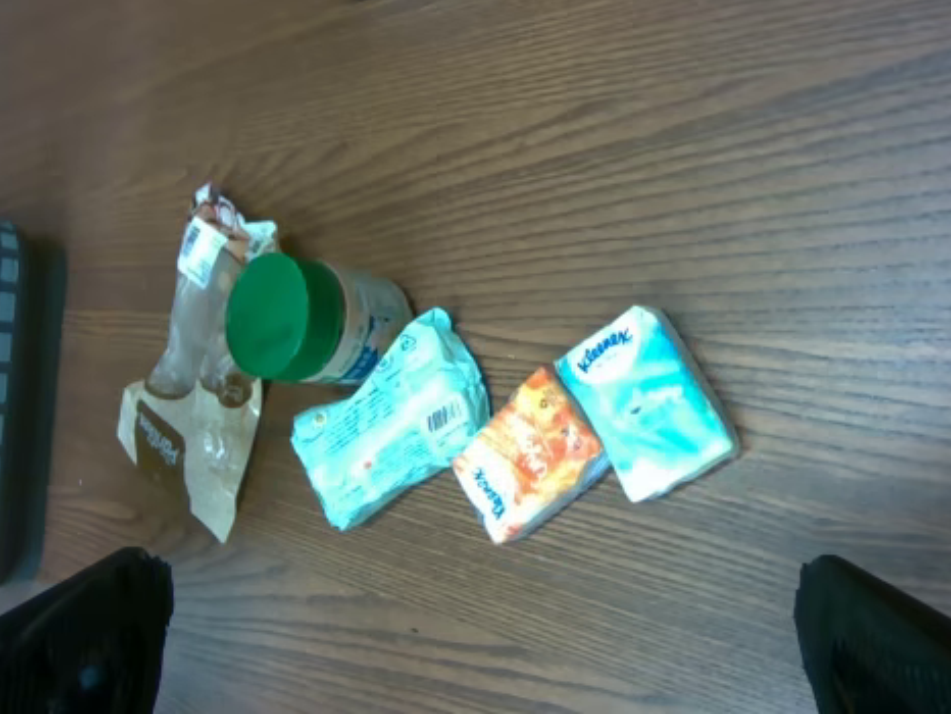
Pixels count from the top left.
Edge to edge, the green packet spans 61 mm.
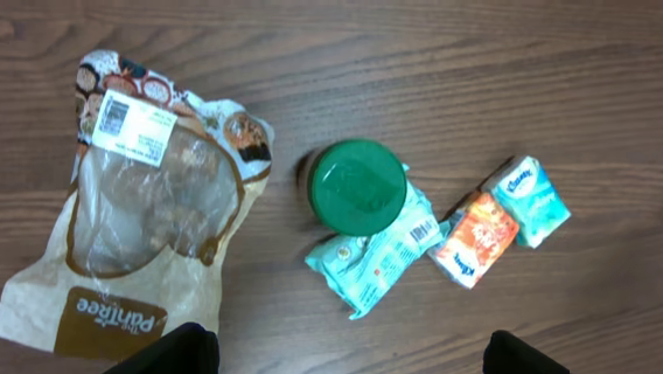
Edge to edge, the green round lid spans 66 mm.
